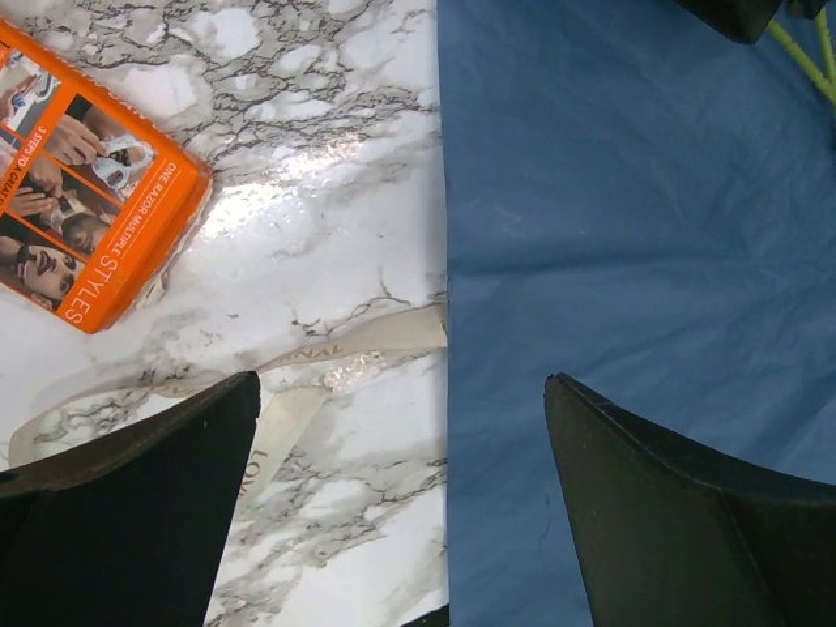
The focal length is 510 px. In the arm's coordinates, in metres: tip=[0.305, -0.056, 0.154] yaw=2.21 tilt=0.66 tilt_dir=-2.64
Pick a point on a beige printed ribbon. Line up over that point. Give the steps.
Beige printed ribbon: at (416, 329)
Going straight down, the gripper lands at: (383, 298)
Error right in the picture ~ 0.018 m
Error up in the picture ~ -0.018 m
Picture right, in the arm's axes = (cos(yaw), sin(yaw)) = (cos(2.21), sin(2.21)) = (-0.597, 0.803)
Picture up, in the arm's axes = (-sin(yaw), cos(yaw)) = (-0.803, -0.597)
Move = error right * picture right + error up * picture up = 0.018 * (-0.597, 0.803) + (-0.018) * (-0.803, -0.597) = (0.004, 0.025) m
New position = tip + move = (0.305, -0.056) + (0.004, 0.025) = (0.309, -0.031) m
Length of the move = sqrt(0.004**2 + 0.025**2) = 0.025 m
Lined up before moving (within 0.02 m)? 0.025 >= 0.02, so no
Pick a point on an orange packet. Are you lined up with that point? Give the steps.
Orange packet: at (102, 195)
Going straight down, the gripper lands at: (383, 298)
Error right in the picture ~ -0.128 m
Error up in the picture ~ 0.056 m
Picture right, in the arm's axes = (cos(yaw), sin(yaw)) = (cos(2.21), sin(2.21)) = (-0.597, 0.803)
Picture up, in the arm's axes = (-sin(yaw), cos(yaw)) = (-0.803, -0.597)
Move = error right * picture right + error up * picture up = -0.128 * (-0.597, 0.803) + 0.056 * (-0.803, -0.597) = (0.031, -0.136) m
New position = tip + move = (0.305, -0.056) + (0.031, -0.136) = (0.336, -0.192) m
Length of the move = sqrt(0.031**2 + (-0.136)**2) = 0.139 m
Lined up (within 0.02 m)? 0.139 >= 0.02, so no
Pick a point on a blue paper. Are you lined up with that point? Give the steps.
Blue paper: at (640, 160)
Going straight down, the gripper lands at: (383, 298)
Error right in the picture ~ 0.141 m
Error up in the picture ~ 0.074 m
Picture right, in the arm's axes = (cos(yaw), sin(yaw)) = (cos(2.21), sin(2.21)) = (-0.597, 0.803)
Picture up, in the arm's axes = (-sin(yaw), cos(yaw)) = (-0.803, -0.597)
Move = error right * picture right + error up * picture up = 0.141 * (-0.597, 0.803) + 0.074 * (-0.803, -0.597) = (-0.144, 0.069) m
New position = tip + move = (0.305, -0.056) + (-0.144, 0.069) = (0.161, 0.013) m
Length of the move = sqrt((-0.144)**2 + 0.069**2) = 0.160 m
Lined up (within 0.02 m)? 0.160 >= 0.02, so no
